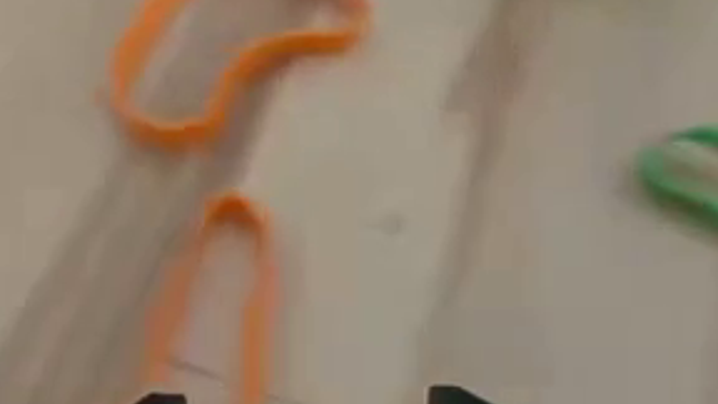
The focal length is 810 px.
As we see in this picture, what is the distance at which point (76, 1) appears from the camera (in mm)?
182

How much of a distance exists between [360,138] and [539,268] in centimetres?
4.5

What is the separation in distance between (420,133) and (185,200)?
5.2 centimetres

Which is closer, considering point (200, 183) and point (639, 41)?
point (200, 183)

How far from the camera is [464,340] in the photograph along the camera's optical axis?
0.507 ft

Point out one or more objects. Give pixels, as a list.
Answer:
- long orange band (230,367)

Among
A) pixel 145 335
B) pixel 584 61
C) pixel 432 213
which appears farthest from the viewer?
pixel 584 61

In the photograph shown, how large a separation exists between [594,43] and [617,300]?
0.214ft

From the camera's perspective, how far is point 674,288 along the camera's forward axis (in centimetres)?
16.8

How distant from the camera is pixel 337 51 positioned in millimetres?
186

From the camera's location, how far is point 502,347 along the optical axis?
0.508 ft

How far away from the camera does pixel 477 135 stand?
7.09 inches

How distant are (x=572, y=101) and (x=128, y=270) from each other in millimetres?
104

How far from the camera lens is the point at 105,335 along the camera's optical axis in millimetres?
142

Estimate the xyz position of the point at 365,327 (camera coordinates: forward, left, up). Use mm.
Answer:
(152, -1, -24)

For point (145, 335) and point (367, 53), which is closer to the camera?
point (145, 335)

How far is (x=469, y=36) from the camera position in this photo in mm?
195

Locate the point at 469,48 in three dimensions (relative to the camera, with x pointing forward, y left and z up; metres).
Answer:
(0.193, -0.024, 0.034)
